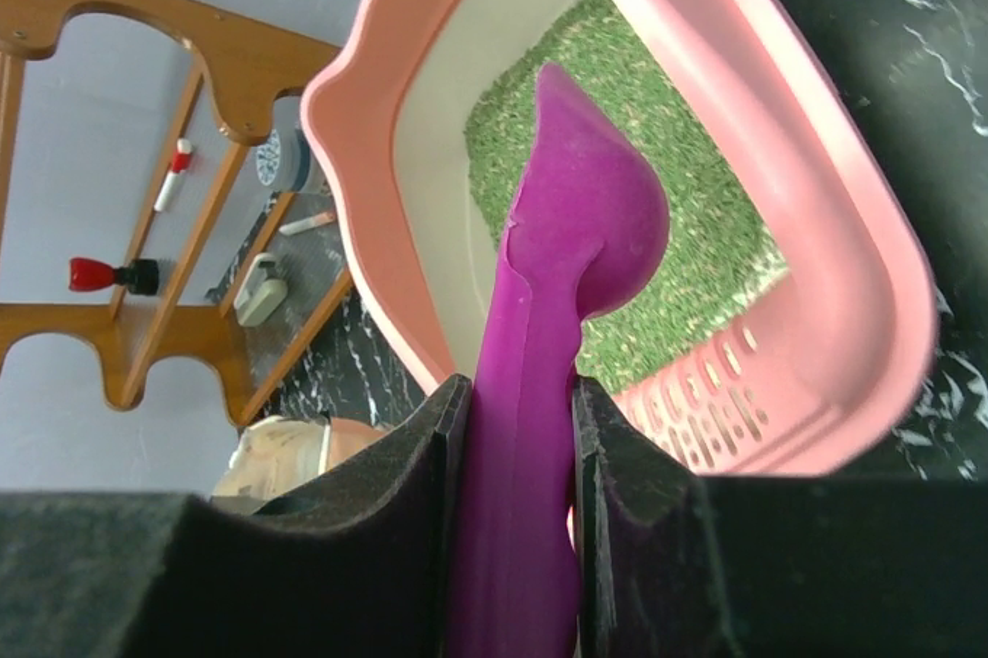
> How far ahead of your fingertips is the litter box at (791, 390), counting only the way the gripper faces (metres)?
0.053m.
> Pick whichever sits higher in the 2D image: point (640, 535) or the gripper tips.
The gripper tips.
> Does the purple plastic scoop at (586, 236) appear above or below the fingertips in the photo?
Above.
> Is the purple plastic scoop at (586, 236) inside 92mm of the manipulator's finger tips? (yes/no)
Yes.
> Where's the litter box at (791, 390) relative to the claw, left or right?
Right.
